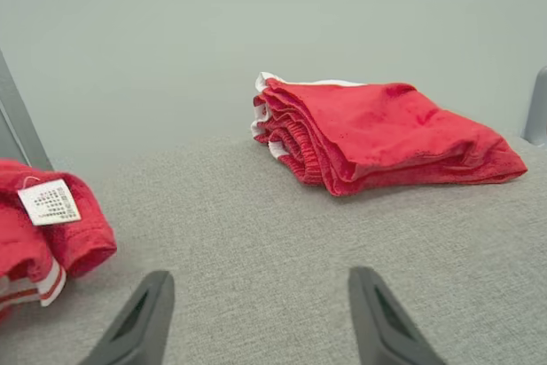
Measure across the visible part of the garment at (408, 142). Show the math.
Physical size ≈ 21.5 cm
Edges: (252, 130), (512, 150)
Size in the image = √((512 − 252)² + (150 − 130)²) = 261 px
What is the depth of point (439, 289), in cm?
23.9
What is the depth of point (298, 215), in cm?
30.7
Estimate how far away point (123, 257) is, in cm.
29.3
